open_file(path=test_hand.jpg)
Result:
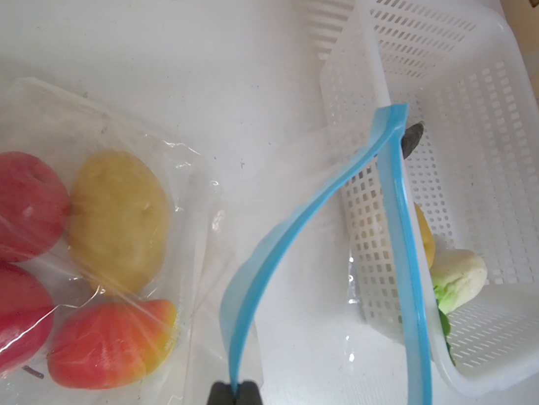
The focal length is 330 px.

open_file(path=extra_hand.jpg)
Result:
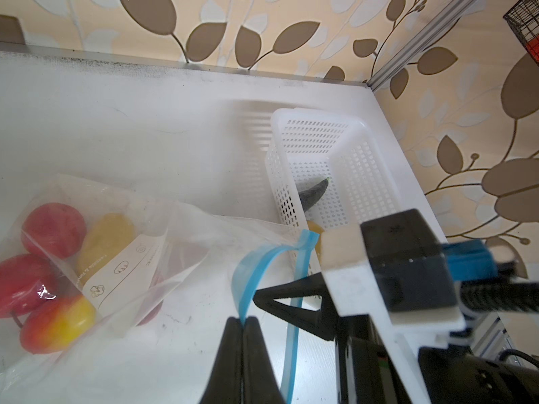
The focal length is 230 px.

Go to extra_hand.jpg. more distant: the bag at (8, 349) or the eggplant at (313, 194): the eggplant
